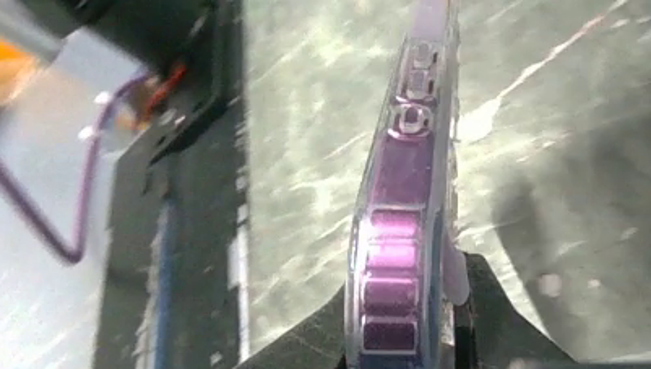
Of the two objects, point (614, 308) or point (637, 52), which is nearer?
point (614, 308)

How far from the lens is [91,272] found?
0.456 metres

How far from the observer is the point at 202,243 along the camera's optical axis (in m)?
0.375

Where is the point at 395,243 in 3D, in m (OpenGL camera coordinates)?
(0.009, -0.007, -0.089)

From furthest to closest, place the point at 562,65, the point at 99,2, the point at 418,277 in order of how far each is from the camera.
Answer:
the point at 99,2, the point at 562,65, the point at 418,277

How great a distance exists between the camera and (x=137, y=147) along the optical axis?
1.634ft

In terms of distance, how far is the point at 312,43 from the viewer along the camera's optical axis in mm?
394

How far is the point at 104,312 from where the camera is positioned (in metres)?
0.414

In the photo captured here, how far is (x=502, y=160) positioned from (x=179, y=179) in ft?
0.777

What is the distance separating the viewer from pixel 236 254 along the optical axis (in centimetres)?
34.7

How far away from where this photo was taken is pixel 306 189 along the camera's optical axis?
329mm

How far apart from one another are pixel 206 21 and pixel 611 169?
1.132ft

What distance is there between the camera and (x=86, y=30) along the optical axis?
0.465 m

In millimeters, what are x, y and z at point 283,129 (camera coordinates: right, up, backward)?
(-20, 28, -372)

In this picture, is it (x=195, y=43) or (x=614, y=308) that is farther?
(x=195, y=43)

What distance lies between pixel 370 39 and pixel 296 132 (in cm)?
5.9

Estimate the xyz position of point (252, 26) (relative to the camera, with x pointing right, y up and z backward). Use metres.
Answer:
(-0.045, 0.101, -0.468)

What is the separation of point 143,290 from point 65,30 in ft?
0.565

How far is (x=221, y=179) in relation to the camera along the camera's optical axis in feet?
1.289

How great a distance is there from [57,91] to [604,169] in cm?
62.9

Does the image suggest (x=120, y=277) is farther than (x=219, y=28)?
No

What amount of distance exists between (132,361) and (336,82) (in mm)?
168

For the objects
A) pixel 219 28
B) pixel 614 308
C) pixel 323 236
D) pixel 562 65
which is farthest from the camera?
pixel 219 28
